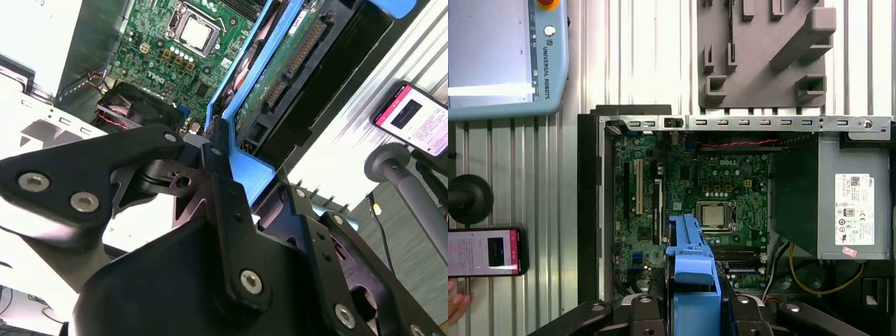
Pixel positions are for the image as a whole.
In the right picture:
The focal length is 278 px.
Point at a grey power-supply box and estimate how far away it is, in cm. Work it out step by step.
Pixel: (854, 202)
Endpoints: (831, 135), (831, 259)
Apparent span = 259 − 135 = 124 px
Real span ≈ 13.5 cm
Depth = focal length × real span / apparent span = 278 × 13.5 / 124 = 30.3 cm
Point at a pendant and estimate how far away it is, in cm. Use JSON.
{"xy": [505, 56], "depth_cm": 43.0}
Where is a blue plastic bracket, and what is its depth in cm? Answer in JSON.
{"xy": [690, 264], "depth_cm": 12.8}
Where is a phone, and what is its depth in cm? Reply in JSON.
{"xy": [482, 253], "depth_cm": 44.7}
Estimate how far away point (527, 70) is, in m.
0.42
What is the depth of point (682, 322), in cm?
12.0
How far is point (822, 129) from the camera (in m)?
0.29
